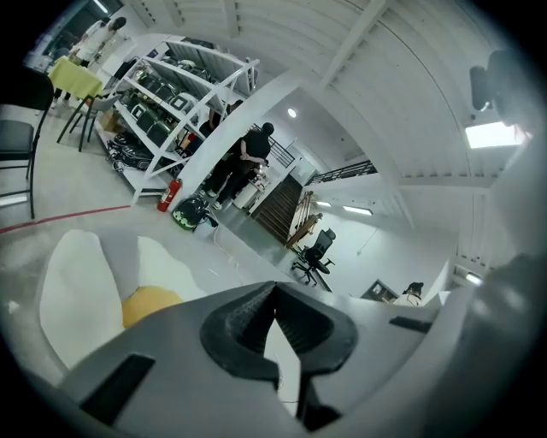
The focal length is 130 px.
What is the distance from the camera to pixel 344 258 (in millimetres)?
3444

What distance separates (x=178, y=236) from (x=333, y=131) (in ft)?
25.436

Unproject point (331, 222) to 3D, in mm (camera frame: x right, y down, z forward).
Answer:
(2417, 177, 5090)

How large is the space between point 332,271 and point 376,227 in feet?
5.955

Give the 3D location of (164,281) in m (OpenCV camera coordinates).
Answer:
(-0.611, 0.358, 0.561)

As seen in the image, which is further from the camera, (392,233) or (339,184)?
(339,184)

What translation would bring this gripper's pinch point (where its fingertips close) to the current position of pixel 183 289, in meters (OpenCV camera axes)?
(-0.551, 0.379, 0.527)

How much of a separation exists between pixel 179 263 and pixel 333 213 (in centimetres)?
574.3

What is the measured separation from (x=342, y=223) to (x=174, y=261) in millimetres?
4989

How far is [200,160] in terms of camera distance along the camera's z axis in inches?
58.35

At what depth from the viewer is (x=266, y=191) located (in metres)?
3.807

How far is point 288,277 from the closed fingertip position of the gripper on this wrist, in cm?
211.1

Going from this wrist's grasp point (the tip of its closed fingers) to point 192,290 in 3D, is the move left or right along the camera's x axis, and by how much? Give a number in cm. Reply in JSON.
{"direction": "left", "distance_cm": 52.7}

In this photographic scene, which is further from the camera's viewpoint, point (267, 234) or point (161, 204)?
point (267, 234)

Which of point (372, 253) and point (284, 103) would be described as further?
point (284, 103)

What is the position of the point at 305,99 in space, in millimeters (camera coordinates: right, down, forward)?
(1596, -5805, 4896)

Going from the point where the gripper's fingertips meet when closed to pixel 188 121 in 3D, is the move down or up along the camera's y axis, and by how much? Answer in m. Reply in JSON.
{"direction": "up", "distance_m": 1.036}

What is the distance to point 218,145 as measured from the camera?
4.933 ft

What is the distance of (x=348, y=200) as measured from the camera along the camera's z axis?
14.029 feet

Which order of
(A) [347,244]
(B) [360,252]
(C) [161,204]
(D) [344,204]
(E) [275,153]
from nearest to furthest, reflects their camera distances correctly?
(C) [161,204] < (B) [360,252] < (A) [347,244] < (D) [344,204] < (E) [275,153]

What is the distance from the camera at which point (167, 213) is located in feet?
4.709

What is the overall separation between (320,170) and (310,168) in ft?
2.487

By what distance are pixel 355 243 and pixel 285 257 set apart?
2150 millimetres

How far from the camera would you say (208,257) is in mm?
1447

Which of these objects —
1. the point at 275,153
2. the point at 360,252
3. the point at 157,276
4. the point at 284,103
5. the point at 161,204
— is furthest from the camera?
the point at 275,153

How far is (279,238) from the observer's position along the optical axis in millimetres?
4028

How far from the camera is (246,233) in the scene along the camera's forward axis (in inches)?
103.24
